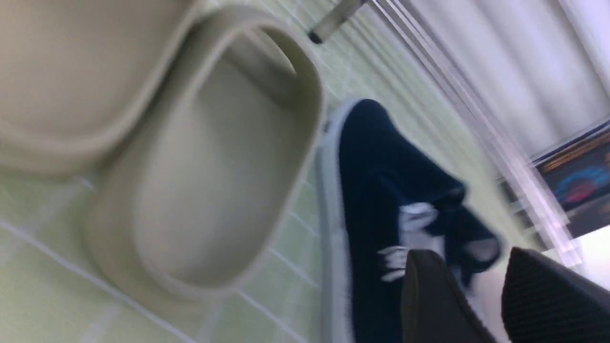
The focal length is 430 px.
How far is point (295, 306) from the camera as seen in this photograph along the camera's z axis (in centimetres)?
25.8

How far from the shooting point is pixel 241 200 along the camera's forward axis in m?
0.237

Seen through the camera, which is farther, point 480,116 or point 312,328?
point 480,116

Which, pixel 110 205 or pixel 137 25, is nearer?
pixel 110 205

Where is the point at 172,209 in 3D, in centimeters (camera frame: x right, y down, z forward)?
(-6.3, 1.5, 20.0)

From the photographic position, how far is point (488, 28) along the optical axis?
28.98 inches

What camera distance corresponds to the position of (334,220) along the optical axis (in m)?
0.326

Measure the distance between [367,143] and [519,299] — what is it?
26.0 cm

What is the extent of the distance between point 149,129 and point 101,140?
31mm

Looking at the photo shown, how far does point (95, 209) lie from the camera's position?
190mm

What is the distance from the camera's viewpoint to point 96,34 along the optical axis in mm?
227

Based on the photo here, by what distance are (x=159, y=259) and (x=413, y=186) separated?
0.211 meters

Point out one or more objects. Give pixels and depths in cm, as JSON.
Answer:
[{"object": "beige slide", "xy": [205, 166], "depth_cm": 23.0}]

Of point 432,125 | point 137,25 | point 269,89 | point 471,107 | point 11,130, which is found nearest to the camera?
point 11,130

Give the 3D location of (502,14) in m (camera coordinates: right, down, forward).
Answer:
(0.322, -0.270, 0.716)

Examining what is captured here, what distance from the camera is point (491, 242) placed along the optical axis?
1.144 feet

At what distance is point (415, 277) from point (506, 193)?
838 millimetres

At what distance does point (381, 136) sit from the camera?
367 mm
